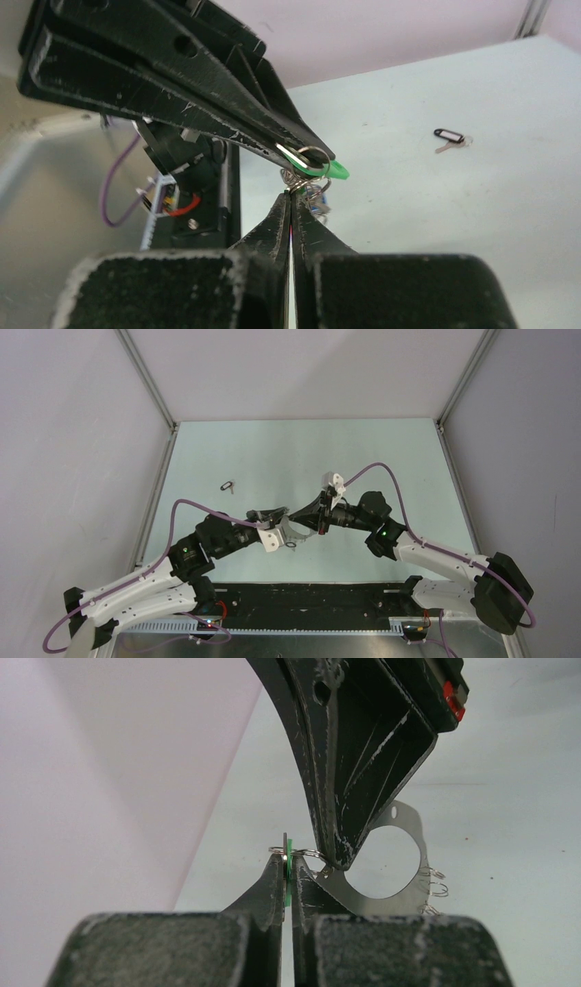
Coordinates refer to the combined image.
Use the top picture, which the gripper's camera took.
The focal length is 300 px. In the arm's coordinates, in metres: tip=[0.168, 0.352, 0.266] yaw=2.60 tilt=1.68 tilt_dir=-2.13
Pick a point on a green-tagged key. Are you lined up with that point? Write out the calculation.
Green-tagged key: at (335, 170)
Going straight down, the gripper lands at: (291, 199)
Error right in the picture ≈ 0.023 m
Error up in the picture ≈ 0.009 m
Picture right, in the arm's axes = (cos(yaw), sin(yaw)) = (cos(2.60), sin(2.60)) = (-0.857, 0.516)
Picture up, in the arm's axes = (-sin(yaw), cos(yaw)) = (-0.516, -0.857)
Move = error right × picture right + error up × picture up = 0.023 × (-0.857, 0.516) + 0.009 × (-0.516, -0.857) = (-0.024, 0.004) m
New position = tip + move = (0.168, 0.352) + (-0.024, 0.004) = (0.144, 0.356) m
Length of the move = √((-0.024)² + 0.004²) = 0.024 m
Lined up (within 0.02 m)? 0.024 ≥ 0.02, so no
